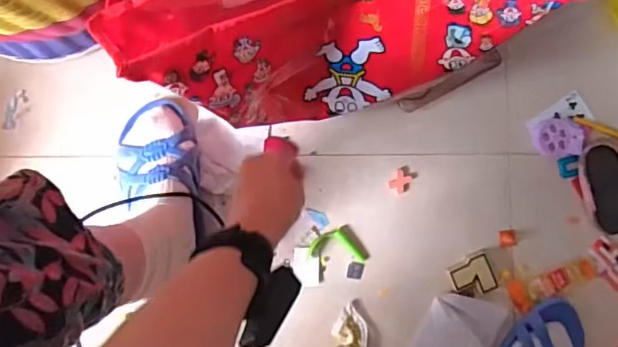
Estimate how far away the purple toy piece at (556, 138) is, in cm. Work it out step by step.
Endpoints: (530, 137), (585, 137)
Real size ≈ 7.8 cm
Size in the image = 585 − 530 = 55 px
Focal length ≈ 520 px
Depth = focal length × real size / size in the image = 520 × 7.8 / 55 = 73.7 cm
